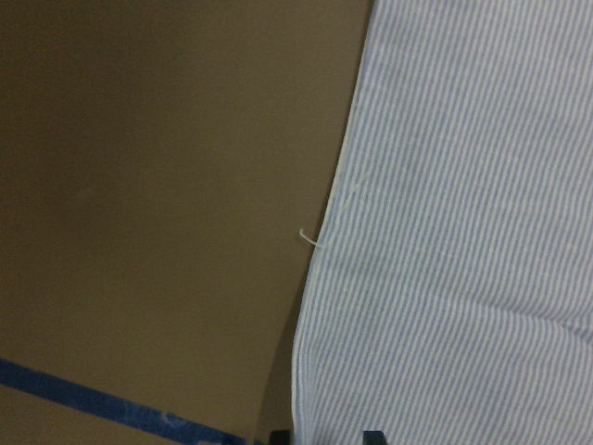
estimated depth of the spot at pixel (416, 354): 17 cm.
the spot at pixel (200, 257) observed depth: 17 cm.
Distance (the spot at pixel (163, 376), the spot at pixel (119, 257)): 5 cm.
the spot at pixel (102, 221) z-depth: 16 cm.
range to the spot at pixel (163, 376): 17 cm.
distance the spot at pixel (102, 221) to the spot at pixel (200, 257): 4 cm.
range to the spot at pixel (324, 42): 16 cm.
